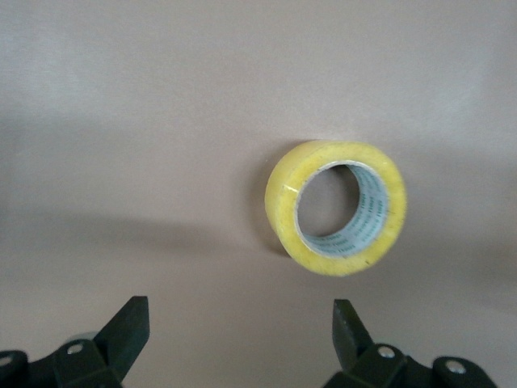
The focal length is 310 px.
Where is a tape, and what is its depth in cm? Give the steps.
Position in the image: (345, 252)
Edge pixels: (335, 141), (335, 275)
Size in the image = 275 − 141 = 134 px
Real size ≈ 11.0 cm
Depth = focal length × real size / size in the image = 310 × 11.0 / 134 = 25.4 cm
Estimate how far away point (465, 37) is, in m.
0.28
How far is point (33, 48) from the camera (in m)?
0.23
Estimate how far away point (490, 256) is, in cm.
33.5
